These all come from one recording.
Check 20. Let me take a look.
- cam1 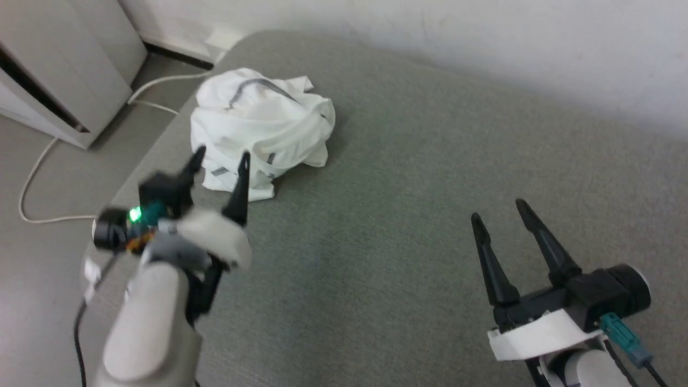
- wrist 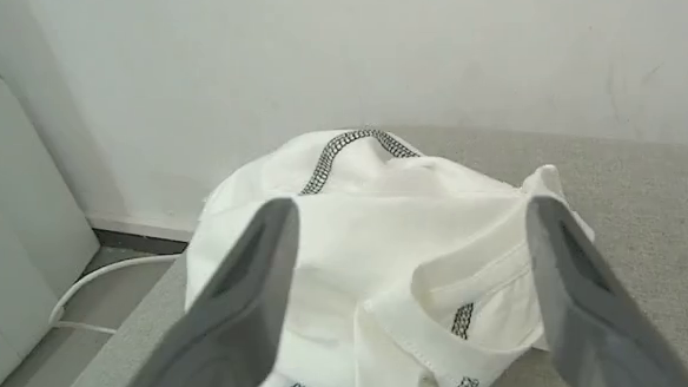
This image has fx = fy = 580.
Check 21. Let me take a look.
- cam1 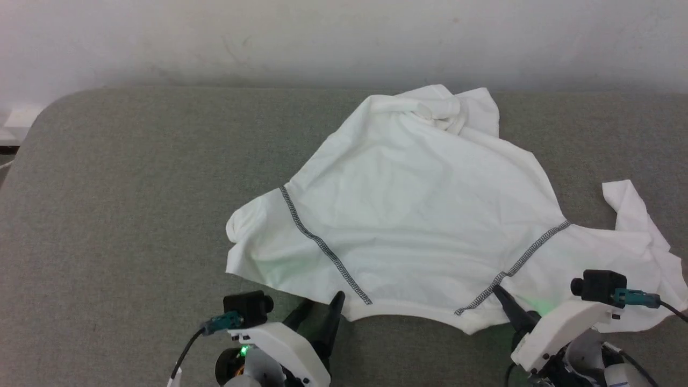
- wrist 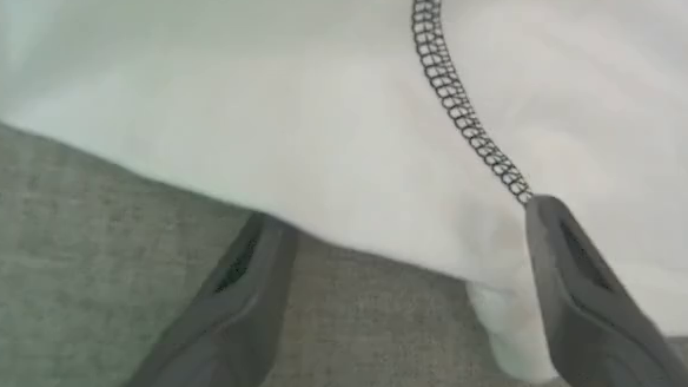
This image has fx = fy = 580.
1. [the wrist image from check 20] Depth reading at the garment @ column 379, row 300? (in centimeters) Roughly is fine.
roughly 22 centimetres
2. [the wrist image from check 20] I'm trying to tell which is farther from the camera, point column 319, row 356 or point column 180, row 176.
point column 180, row 176
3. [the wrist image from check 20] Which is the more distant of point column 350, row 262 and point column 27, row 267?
point column 27, row 267
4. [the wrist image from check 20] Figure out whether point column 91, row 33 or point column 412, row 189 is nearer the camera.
point column 412, row 189
